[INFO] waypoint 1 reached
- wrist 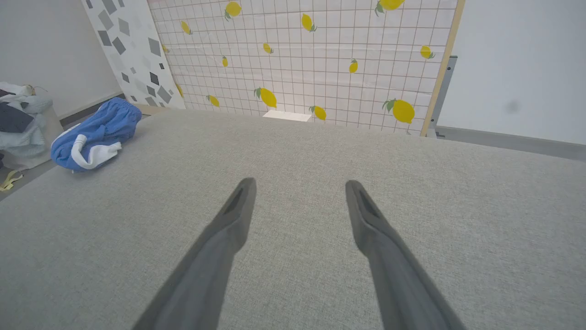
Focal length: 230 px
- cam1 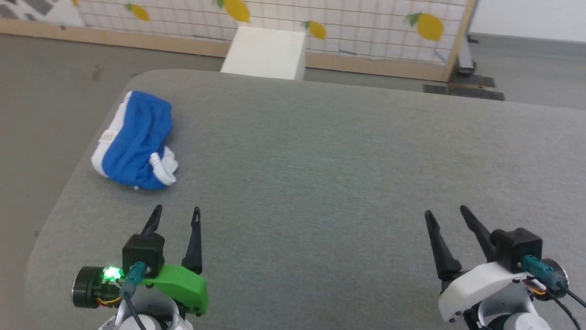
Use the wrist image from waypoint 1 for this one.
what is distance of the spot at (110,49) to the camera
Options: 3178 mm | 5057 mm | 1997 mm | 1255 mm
1255 mm
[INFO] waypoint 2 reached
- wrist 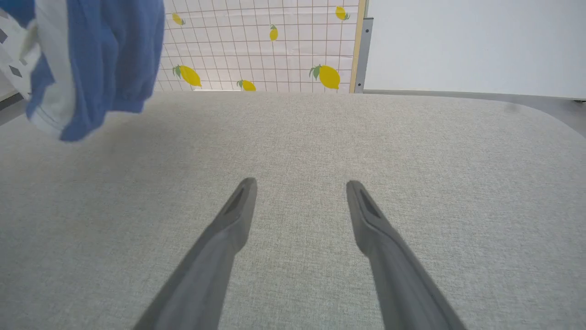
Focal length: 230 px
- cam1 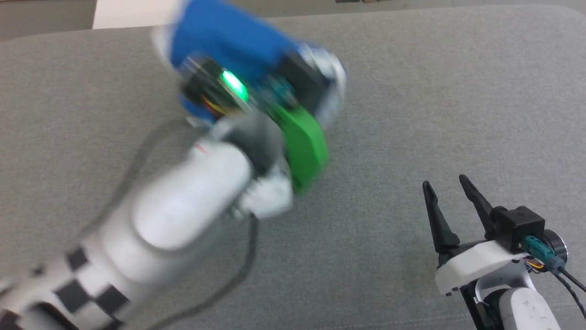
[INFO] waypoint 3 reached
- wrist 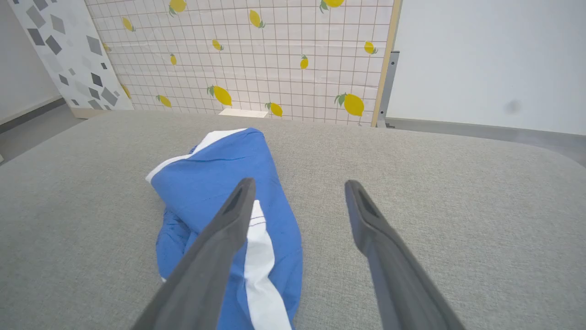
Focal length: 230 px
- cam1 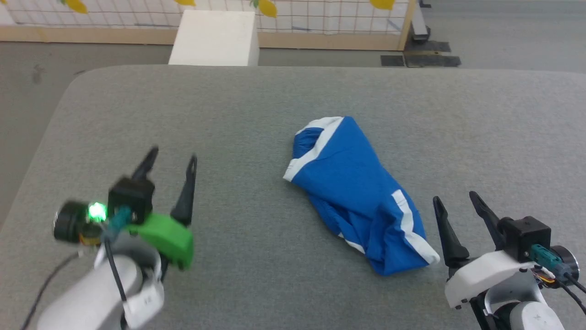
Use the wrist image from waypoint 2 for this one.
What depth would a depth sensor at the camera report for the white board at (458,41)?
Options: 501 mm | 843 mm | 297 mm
843 mm
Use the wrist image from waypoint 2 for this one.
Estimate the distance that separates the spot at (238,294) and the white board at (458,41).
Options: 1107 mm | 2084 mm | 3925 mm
1107 mm
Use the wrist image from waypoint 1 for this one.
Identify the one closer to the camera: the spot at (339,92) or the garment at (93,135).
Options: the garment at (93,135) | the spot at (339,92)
the garment at (93,135)
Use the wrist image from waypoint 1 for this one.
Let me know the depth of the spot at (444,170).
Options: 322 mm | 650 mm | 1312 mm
322 mm
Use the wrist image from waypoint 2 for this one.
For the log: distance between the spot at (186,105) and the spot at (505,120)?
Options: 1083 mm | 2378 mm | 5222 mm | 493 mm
493 mm
